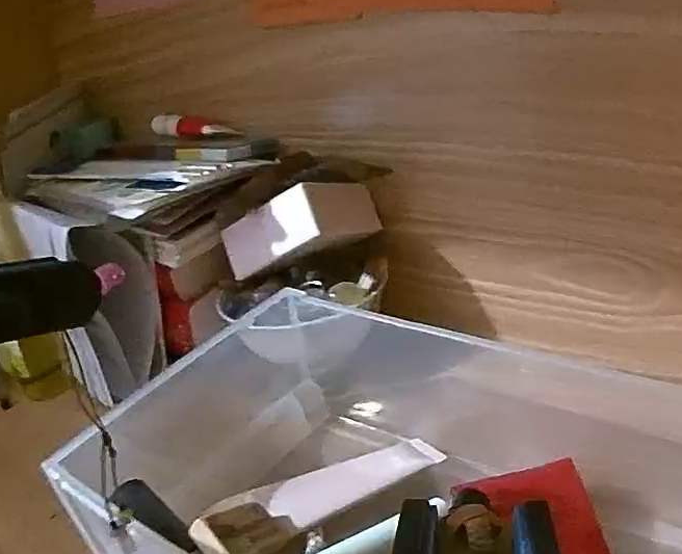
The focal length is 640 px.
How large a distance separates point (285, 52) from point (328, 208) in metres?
0.12

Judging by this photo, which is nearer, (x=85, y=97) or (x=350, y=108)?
(x=350, y=108)

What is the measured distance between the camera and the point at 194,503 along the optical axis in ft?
0.99

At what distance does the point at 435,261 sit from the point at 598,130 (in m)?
0.14

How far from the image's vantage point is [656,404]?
0.763 ft

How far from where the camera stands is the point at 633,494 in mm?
256

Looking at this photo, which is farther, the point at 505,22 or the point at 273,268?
the point at 273,268

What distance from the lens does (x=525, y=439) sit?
0.929 feet

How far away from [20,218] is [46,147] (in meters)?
0.13

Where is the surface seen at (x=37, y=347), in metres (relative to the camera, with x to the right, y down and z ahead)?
(-0.226, 0.044, 0.436)

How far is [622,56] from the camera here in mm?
296

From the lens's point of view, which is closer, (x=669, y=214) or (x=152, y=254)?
(x=669, y=214)

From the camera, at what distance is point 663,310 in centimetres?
33.4

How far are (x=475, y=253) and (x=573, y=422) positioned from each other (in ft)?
0.51

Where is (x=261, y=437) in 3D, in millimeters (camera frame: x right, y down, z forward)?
(-44, 84, 337)

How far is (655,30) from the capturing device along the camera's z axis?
279 millimetres

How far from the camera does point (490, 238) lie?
385mm
